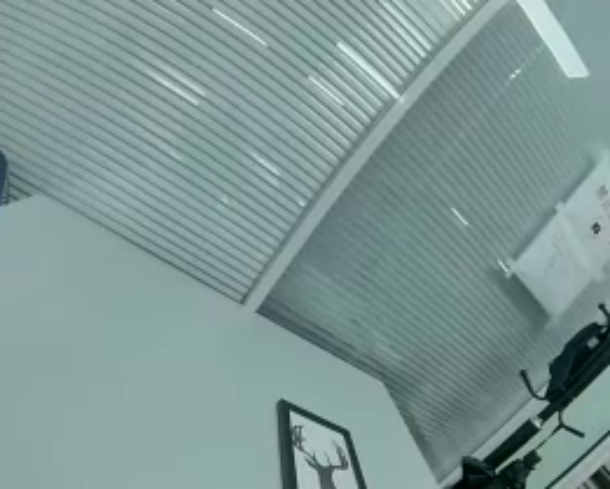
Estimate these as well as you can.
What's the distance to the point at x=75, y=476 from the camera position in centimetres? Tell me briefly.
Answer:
23.6 centimeters, roughly.
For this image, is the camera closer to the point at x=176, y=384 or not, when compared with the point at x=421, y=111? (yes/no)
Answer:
yes
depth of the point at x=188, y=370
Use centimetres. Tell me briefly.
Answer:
Roughly 48.1 centimeters from the viewpoint.
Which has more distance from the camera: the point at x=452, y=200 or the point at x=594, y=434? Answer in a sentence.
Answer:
The point at x=594, y=434 is deeper.
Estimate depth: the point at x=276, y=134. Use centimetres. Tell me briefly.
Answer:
78.3 centimeters.
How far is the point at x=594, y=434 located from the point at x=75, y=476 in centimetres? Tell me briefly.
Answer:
216.8 centimeters or so.
